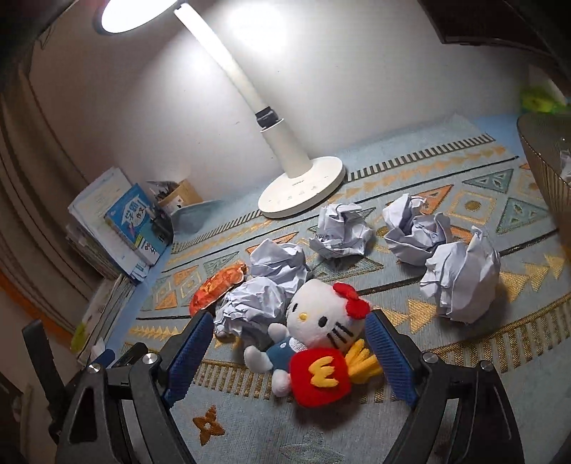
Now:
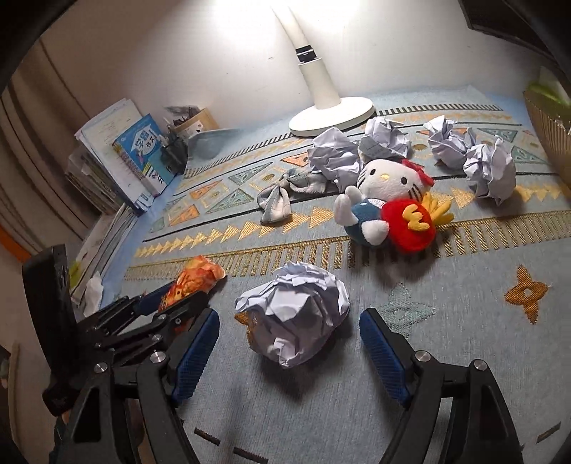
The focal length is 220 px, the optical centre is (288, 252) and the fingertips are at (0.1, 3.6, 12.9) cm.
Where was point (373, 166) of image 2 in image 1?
[297, 298]
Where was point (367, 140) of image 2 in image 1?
[314, 242]
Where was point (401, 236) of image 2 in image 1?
[301, 394]
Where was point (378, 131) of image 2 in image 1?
[328, 226]
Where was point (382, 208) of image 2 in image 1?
[293, 357]
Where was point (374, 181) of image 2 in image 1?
[294, 321]
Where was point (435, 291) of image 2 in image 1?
[350, 439]
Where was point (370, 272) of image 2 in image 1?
[292, 409]
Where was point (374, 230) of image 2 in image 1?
[281, 382]
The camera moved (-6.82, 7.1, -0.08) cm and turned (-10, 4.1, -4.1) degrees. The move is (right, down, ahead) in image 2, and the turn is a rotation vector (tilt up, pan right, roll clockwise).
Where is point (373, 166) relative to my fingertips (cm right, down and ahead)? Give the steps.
In image 1: (297, 298)
Lens distortion: too large to triangulate
Depth ≈ 14.8 cm
Right of the camera ≈ 6.4 cm
Down from the camera ≈ -6.5 cm
From the fingertips = (right, down, depth) - fingertips = (6.4, -6.5, 14.8) - (0.1, 3.6, 12.9) = (6.3, -10.1, 1.9) cm
Between the fingers? no
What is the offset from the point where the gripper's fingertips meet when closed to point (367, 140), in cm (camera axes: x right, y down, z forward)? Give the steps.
In image 1: (314, 242)
Lens distortion: too large to triangulate
Depth ≈ 19.0 cm
Right of the camera ≈ 7.9 cm
Down from the camera ≈ -11.2 cm
From the fingertips = (right, down, depth) - fingertips = (7.9, -11.2, 19.0) - (0.1, 3.6, 12.9) = (7.8, -14.8, 6.1) cm
Between the fingers? no
